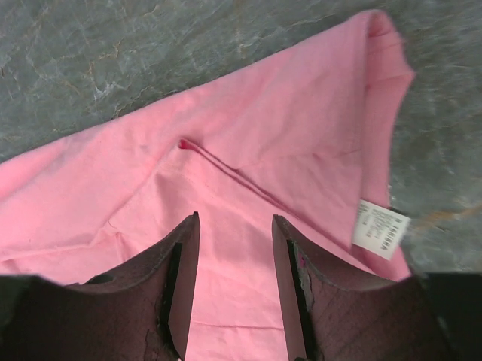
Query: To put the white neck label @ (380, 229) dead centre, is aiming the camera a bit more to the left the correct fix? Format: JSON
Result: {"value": "no"}
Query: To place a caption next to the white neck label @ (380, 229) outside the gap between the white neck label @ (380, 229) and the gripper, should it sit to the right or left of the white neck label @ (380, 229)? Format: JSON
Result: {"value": "right"}
